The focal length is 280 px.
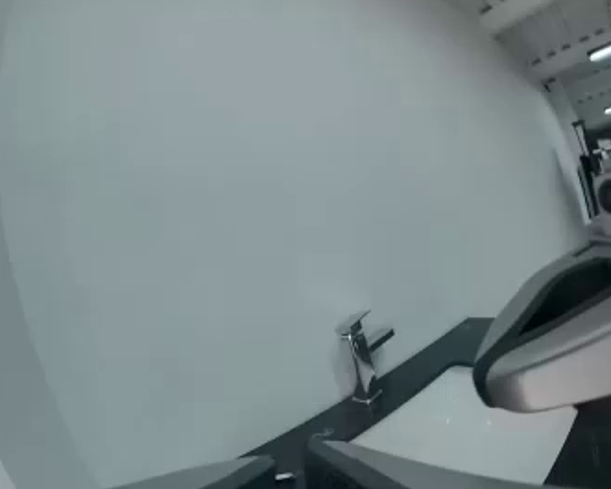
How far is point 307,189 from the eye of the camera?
0.646 meters

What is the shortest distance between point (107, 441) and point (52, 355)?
17.6 centimetres

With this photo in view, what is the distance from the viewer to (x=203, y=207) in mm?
525

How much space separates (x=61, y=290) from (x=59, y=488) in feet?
1.122

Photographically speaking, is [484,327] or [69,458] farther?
[484,327]

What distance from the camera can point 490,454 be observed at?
0.333m

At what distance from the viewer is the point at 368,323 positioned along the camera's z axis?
0.649m

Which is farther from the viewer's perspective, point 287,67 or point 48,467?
point 287,67

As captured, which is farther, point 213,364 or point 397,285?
point 397,285

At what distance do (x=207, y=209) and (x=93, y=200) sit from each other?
0.688 ft

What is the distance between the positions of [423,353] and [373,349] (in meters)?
0.215

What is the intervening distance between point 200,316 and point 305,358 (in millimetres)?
239

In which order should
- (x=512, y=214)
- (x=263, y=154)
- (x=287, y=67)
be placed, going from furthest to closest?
(x=512, y=214)
(x=287, y=67)
(x=263, y=154)

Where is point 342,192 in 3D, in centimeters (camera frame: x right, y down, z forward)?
(8.9, -12.7, 69.1)

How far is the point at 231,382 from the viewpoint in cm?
46.5

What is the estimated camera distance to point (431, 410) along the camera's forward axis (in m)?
0.474

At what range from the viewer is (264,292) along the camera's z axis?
544 mm

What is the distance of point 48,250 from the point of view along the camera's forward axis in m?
0.365

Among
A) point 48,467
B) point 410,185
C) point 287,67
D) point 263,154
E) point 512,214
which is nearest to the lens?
point 48,467

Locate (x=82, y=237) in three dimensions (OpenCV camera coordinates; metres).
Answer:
(-0.376, -0.031, 0.399)

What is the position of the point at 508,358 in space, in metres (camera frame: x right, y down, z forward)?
(0.086, 0.043, 0.096)

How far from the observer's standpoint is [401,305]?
0.711 metres

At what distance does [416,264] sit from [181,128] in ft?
2.195
